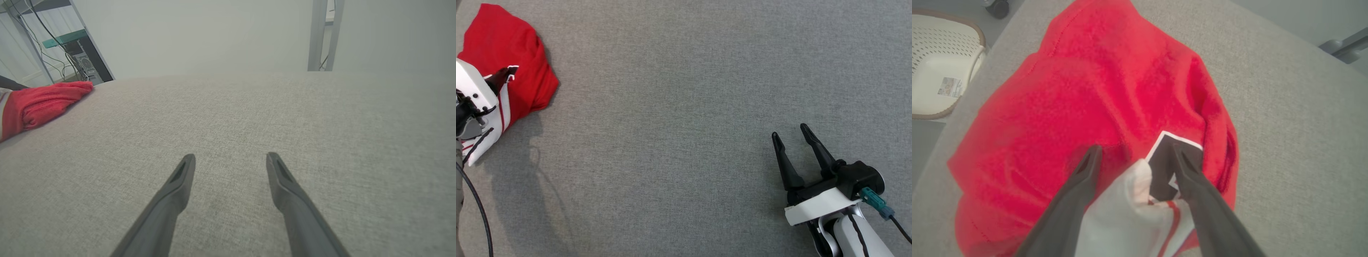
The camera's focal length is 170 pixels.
The distance from the camera to the point at (1021, 19) is 0.157 m.
The point at (1065, 50) appears at a camera distance of 0.128 m.
In this image, the depth of the point at (1281, 74) is roughly 0.195 m.
The depth of the point at (1296, 78) is 0.198 m.
